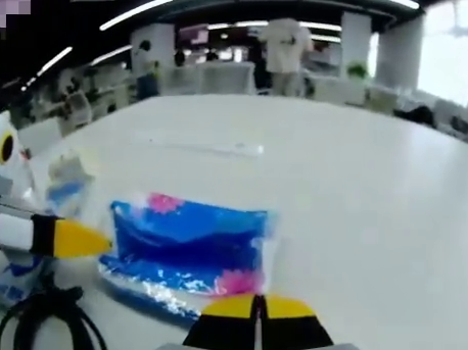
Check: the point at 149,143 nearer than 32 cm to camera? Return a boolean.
false
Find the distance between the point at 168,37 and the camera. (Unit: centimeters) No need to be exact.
471 cm
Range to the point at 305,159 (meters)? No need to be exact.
0.33 m
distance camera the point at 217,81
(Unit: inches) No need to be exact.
60 in
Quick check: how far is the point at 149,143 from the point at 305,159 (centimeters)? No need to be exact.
31 cm
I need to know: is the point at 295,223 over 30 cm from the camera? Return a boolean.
false
